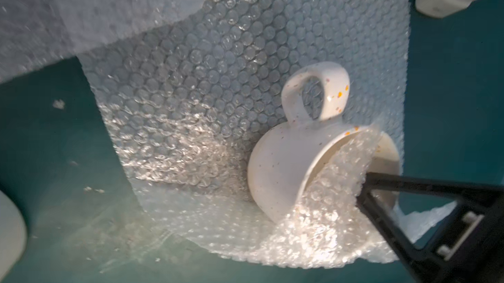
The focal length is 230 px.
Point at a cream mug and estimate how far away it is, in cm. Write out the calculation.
Position in the image: (293, 150)
Opposite edges: (249, 189), (348, 78)
Apparent size = √((348 − 249)² + (189 − 78)²) = 149 px
True size ≈ 11.1 cm
Distance from the camera = focal length × true size ÷ apparent size = 230 × 11.1 ÷ 149 = 17.1 cm
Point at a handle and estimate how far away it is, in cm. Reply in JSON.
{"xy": [329, 72], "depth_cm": 14.1}
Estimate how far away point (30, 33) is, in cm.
14.4
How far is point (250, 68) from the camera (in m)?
0.195
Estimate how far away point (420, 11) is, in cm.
24.0
